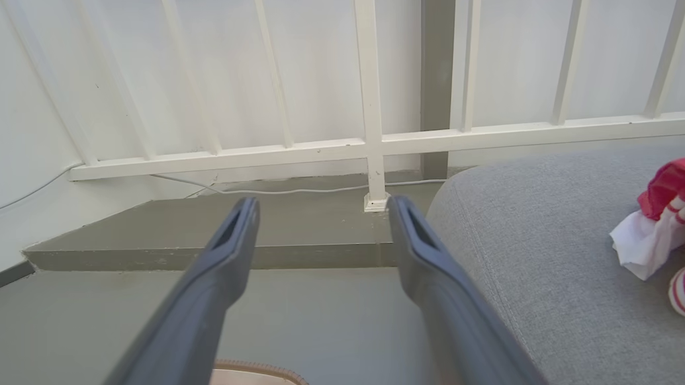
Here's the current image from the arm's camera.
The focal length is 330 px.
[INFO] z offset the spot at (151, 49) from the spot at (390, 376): 31.3 centimeters
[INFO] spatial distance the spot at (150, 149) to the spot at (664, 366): 95.3 centimeters
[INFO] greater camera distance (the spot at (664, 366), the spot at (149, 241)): the spot at (149, 241)
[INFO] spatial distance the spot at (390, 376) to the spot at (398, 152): 45.1 centimeters
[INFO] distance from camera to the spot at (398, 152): 76.1 centimeters
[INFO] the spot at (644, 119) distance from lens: 70.1 centimeters
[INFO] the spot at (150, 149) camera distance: 81.0 centimeters
